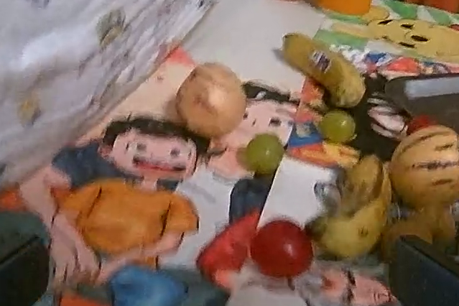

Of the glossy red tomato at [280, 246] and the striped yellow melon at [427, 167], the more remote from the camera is the striped yellow melon.
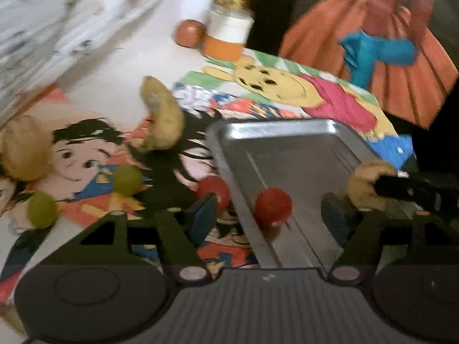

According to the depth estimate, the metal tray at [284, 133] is 32.4 centimeters from the camera.
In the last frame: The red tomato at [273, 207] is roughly 3.0 centimeters across.
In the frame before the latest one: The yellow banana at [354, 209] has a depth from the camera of 27.3 centimeters.
